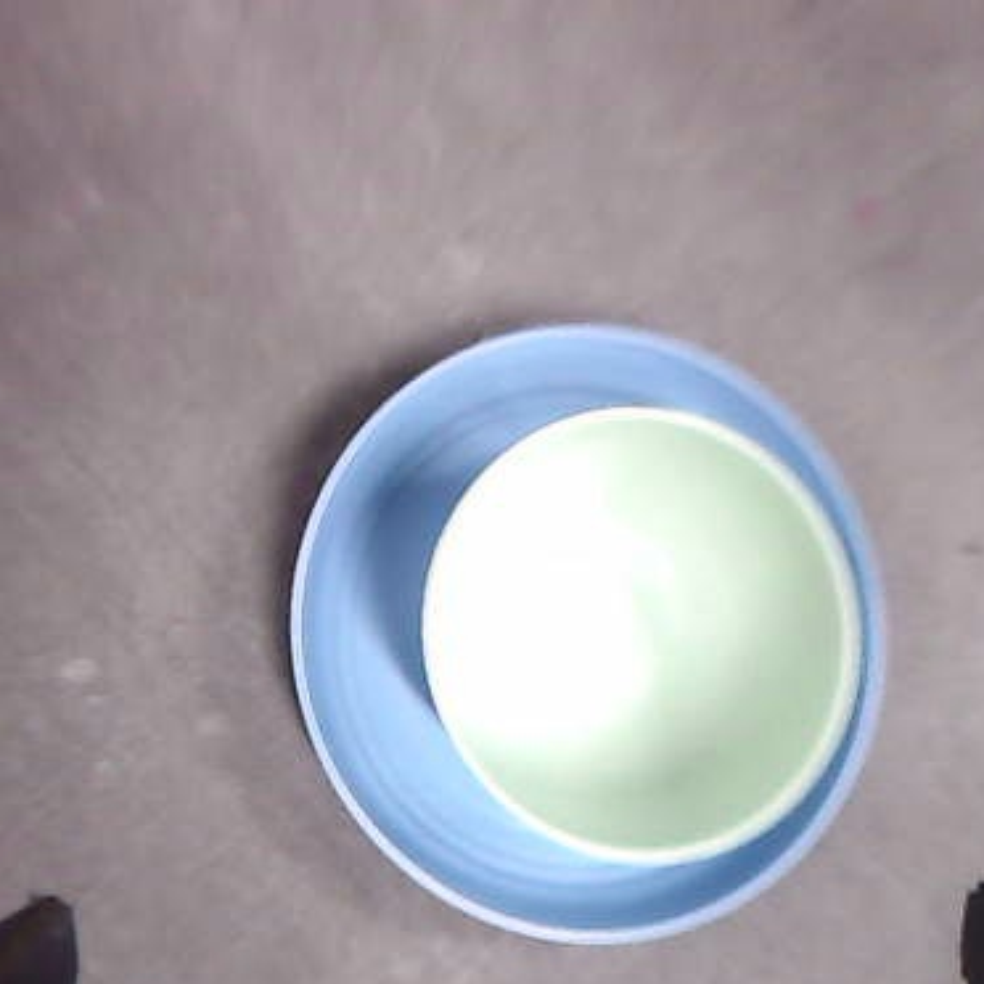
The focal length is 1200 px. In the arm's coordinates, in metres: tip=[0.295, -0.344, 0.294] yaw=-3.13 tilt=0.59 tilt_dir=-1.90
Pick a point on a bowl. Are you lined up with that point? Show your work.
Bowl: at (644, 628)
Going straight down, the gripper lands at: (341, 893)
Error right in the image ≈ 0.100 m
Error up in the image ≈ 0.089 m
Image right, in the arm's axes = (cos(yaw), sin(yaw)) = (cos(-3.13), sin(-3.13)) = (-1.000, -0.012)
Image up, in the arm's axes = (-sin(yaw), cos(yaw)) = (0.012, -1.000)
Move = error right * image right + error up * image up = 0.100 * (-1.000, -0.012) + 0.089 * (0.012, -1.000) = (-0.099, -0.090) m
Target = tip + move = (0.295, -0.344) + (-0.099, -0.090) = (0.196, -0.434) m
Length of the move = sqrt((-0.099)^2 + (-0.090)^2) = 0.134 m
Lined up (within 0.02 m)? 0.134 >= 0.02, so no
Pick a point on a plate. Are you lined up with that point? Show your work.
Plate: at (369, 636)
Going straight down, the gripper lands at: (341, 893)
Error right in the image ≈ 0.005 m
Error up in the image ≈ 0.081 m
Image right, in the arm's axes = (cos(yaw), sin(yaw)) = (cos(-3.13), sin(-3.13)) = (-1.000, -0.012)
Image up, in the arm's axes = (-sin(yaw), cos(yaw)) = (0.012, -1.000)
Move = error right * image right + error up * image up = 0.005 * (-1.000, -0.012) + 0.081 * (0.012, -1.000) = (-0.004, -0.081) m
Target = tip + move = (0.295, -0.344) + (-0.004, -0.081) = (0.291, -0.425) m
Length of the move = sqrt((-0.004)^2 + (-0.081)^2) = 0.081 m
Lined up (within 0.02 m)? 0.081 >= 0.02, so no
